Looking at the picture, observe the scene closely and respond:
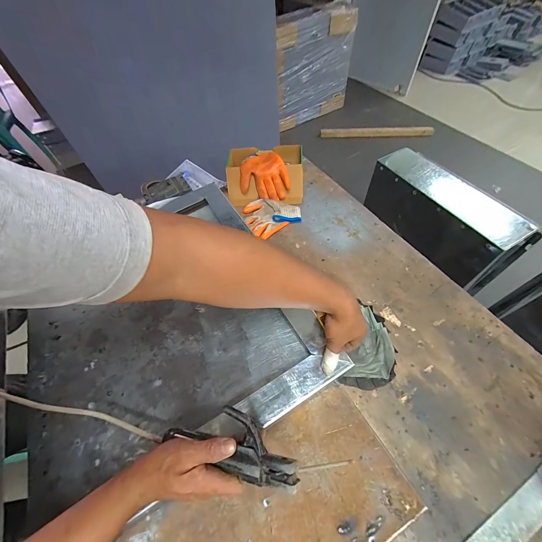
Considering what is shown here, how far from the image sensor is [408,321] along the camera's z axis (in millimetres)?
546

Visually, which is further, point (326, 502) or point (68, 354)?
point (68, 354)

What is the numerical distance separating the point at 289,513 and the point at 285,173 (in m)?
0.739

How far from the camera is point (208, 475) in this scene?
0.996 ft

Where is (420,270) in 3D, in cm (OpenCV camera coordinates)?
(36.3, 0.0, 61.9)

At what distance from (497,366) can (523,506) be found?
8.21 inches

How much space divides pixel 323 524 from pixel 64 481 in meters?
0.424

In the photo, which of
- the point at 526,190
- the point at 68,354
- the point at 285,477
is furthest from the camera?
the point at 526,190

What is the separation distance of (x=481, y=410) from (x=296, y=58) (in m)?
2.609

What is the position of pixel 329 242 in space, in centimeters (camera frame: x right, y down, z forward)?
(15.6, -7.7, 68.6)

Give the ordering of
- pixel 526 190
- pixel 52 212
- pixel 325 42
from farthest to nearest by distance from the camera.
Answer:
1. pixel 325 42
2. pixel 526 190
3. pixel 52 212

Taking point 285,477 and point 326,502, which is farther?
point 326,502

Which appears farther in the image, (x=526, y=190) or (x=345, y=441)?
(x=526, y=190)

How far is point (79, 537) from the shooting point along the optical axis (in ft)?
0.871

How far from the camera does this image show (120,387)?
50.4cm

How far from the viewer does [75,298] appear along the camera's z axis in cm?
19.4

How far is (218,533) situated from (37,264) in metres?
0.450

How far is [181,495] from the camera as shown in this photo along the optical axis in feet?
0.967

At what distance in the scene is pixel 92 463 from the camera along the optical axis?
43.3 cm

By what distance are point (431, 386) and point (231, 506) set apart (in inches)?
15.69

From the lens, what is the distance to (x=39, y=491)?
420 mm

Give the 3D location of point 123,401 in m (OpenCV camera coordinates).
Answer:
(-0.284, 0.251, 0.490)

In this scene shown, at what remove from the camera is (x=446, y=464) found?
16.21 inches
